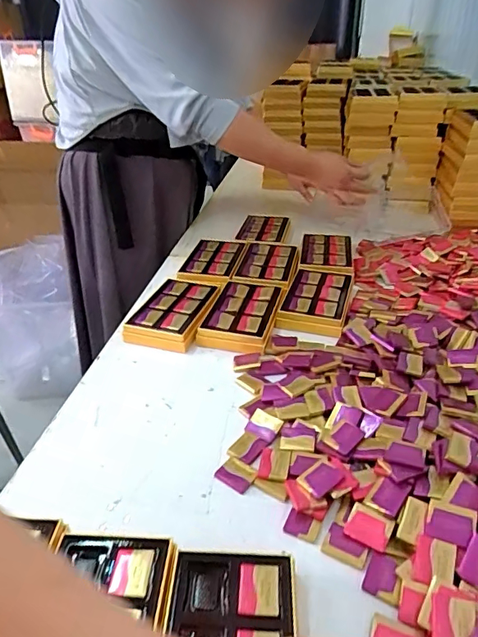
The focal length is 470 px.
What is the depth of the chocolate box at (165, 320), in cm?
76.6
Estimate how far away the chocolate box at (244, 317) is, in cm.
75.8
